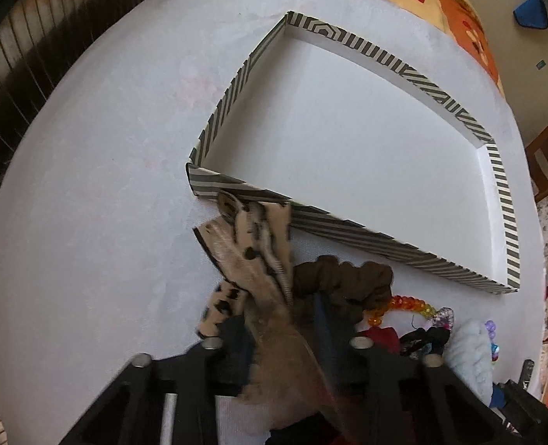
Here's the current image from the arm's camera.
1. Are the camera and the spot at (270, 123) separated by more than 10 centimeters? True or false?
True.
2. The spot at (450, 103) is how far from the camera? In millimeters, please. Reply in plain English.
The distance between the lens and the spot at (450, 103) is 218 millimeters.
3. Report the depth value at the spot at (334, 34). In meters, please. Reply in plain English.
The depth of the spot at (334, 34) is 0.197 meters.
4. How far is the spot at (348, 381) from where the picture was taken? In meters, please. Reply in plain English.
The depth of the spot at (348, 381) is 0.060 meters.
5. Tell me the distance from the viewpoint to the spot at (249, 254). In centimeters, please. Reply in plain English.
Relative to the camera, the spot at (249, 254) sits at a depth of 10.5 centimeters.
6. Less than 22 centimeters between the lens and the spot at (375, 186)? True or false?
True.
